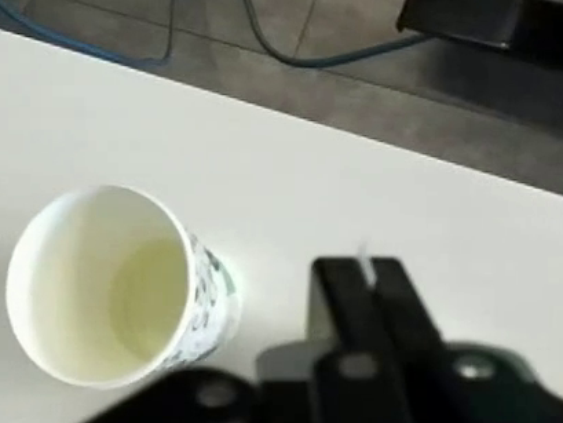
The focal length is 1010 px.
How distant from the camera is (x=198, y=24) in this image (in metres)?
1.51

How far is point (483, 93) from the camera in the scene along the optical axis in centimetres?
139.8

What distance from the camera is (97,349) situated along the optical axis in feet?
1.55

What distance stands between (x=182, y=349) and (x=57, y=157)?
0.18 metres

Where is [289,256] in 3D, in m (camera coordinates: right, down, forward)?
(0.003, 0.023, 0.521)

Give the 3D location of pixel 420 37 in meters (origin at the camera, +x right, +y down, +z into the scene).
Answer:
(0.186, -0.237, 1.418)

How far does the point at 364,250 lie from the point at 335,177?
4.1 centimetres

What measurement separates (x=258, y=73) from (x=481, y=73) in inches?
12.27

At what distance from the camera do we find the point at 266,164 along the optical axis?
533mm

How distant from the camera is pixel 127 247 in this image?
1.612 feet

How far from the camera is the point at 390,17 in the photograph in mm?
1448

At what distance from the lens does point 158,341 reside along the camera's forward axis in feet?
1.65

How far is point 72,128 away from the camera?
564 mm

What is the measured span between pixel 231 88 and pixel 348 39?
18.1 centimetres

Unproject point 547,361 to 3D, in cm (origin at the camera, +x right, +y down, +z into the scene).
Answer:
(12.1, 7.0, 48.3)

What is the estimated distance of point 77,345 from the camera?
463mm

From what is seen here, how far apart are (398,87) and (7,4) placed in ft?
2.07

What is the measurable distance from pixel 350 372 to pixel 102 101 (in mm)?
457
